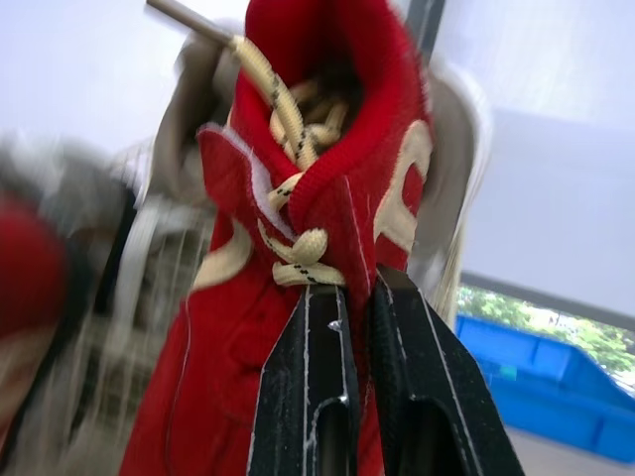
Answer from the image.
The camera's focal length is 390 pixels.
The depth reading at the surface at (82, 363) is 19.6 centimeters.
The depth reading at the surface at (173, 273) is 21.6 centimeters.
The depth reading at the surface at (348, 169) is 7.9 centimeters.
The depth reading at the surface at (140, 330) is 20.6 centimeters.
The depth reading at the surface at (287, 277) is 8.6 centimeters.
